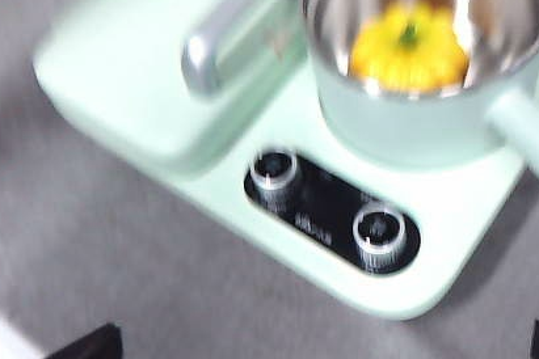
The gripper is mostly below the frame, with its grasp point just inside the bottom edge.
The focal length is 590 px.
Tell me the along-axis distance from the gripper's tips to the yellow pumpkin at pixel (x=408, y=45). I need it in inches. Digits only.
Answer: 11.4
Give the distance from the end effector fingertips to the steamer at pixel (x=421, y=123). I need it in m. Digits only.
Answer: 0.242
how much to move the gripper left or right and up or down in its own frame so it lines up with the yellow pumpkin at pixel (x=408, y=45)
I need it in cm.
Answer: right 5.3, up 2.7
